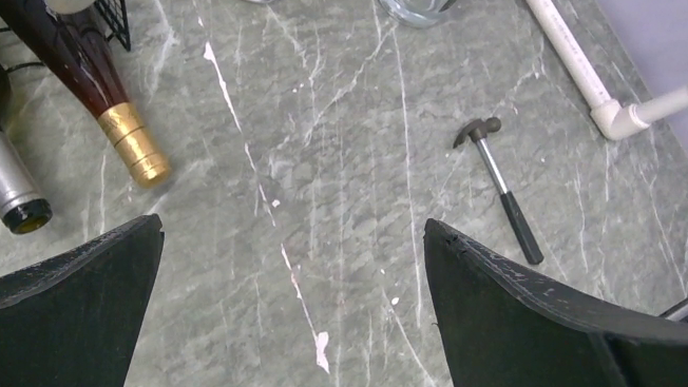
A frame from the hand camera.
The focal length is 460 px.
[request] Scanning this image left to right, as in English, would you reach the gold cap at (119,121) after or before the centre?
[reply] Before.
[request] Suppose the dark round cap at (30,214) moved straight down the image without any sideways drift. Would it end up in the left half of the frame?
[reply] Yes.
